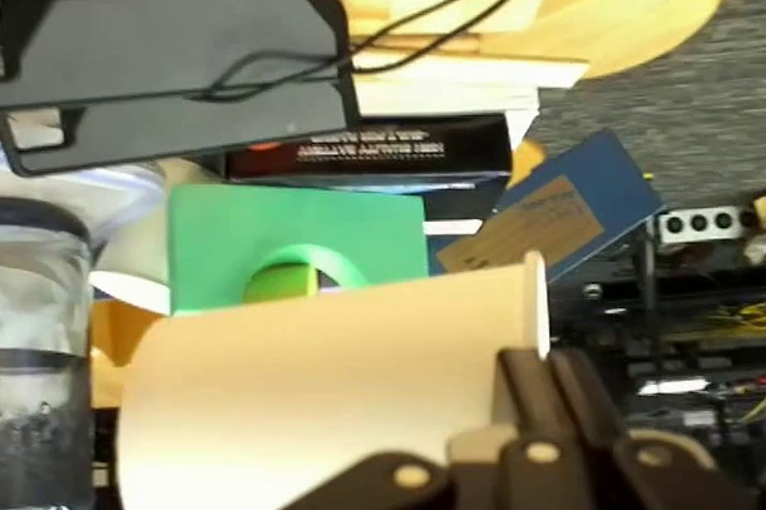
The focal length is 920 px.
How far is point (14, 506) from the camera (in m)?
0.489
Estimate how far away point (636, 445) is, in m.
0.130
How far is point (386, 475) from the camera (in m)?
0.117
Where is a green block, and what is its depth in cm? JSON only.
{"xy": [246, 228], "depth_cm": 53.8}
